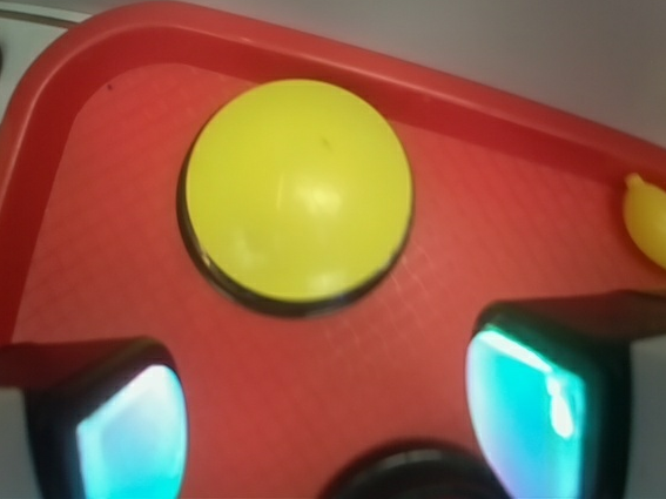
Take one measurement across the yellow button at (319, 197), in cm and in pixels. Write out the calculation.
Actual size ≈ 7.2 cm
Endpoints: (180, 197), (412, 197)
Size in pixels = 412 − 180 = 232 px
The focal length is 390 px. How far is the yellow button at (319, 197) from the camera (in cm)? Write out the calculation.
Depth = focal length × actual size ÷ size in pixels = 390 × 7.2 ÷ 232 = 12.1 cm
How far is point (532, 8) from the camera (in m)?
0.116
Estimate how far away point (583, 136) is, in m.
0.157
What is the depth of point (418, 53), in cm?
14.7
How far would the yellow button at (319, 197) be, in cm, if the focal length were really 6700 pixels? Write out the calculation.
Depth = focal length × actual size ÷ size in pixels = 6700 × 7.2 ÷ 232 = 207.9 cm
